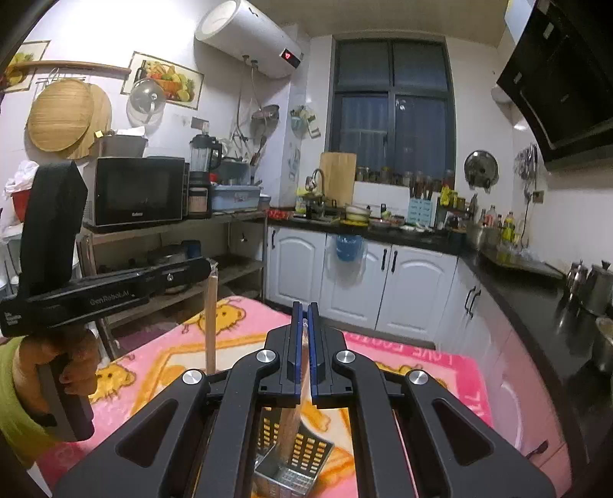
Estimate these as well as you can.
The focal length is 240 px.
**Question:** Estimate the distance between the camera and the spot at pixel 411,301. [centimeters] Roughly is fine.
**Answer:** 130 cm or so.

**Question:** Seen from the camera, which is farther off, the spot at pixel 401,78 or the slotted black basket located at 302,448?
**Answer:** The spot at pixel 401,78 is more distant.

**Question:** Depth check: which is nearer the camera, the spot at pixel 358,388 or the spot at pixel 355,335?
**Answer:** The spot at pixel 358,388 is closer.

